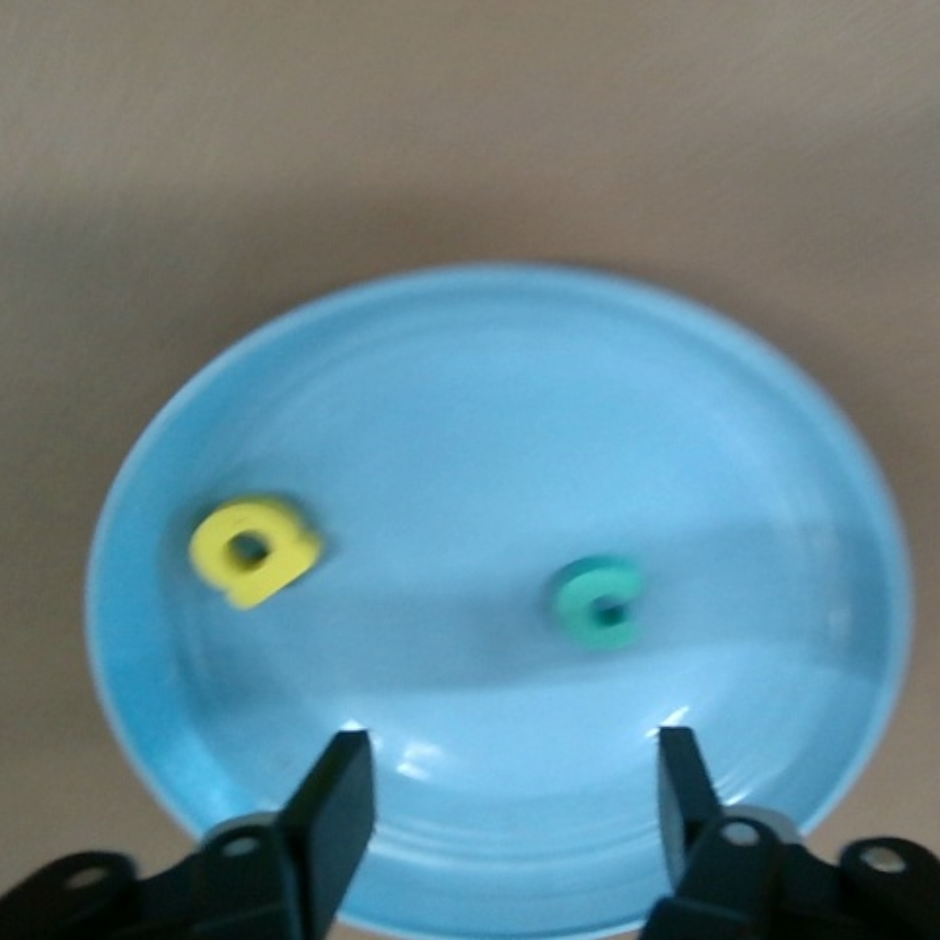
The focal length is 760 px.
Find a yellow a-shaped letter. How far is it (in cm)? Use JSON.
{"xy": [255, 551], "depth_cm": 18.8}
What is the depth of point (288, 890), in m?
0.10
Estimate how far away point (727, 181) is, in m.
0.17
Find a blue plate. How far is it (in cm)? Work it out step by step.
Location: (498, 433)
Endpoints: (85, 603), (911, 603)
Span in the image = 911 − 85 = 826 px
Actual span ≈ 19.2 cm
Depth = focal length × actual span / span in the image = 760 × 19.2 / 826 = 17.7 cm
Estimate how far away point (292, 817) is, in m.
0.12
